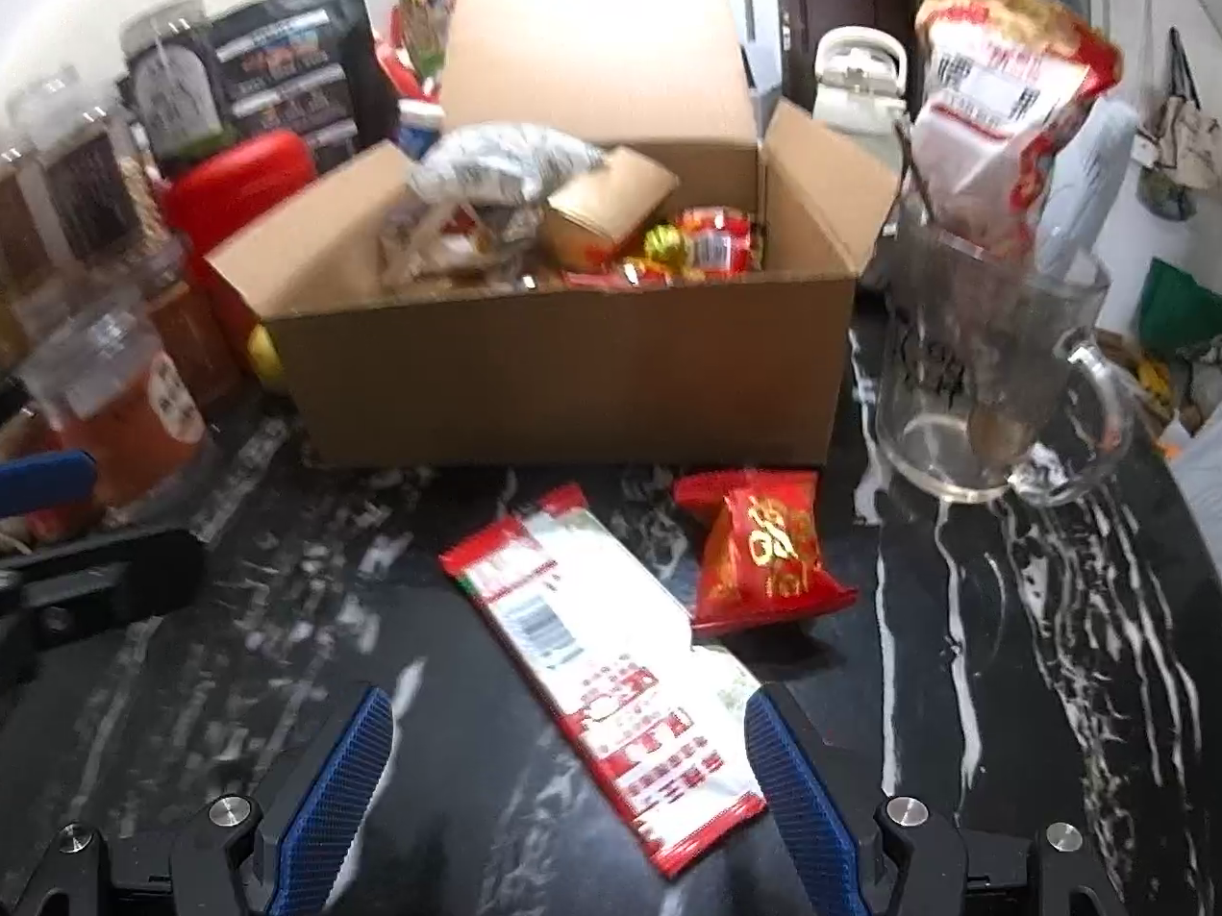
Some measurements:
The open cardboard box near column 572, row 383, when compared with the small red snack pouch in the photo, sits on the left.
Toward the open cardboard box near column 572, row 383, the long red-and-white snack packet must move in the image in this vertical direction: up.
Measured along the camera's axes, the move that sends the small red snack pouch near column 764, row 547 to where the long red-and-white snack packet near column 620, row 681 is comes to 1.7 inches to the left, 1.6 inches down and 0.1 inches back.
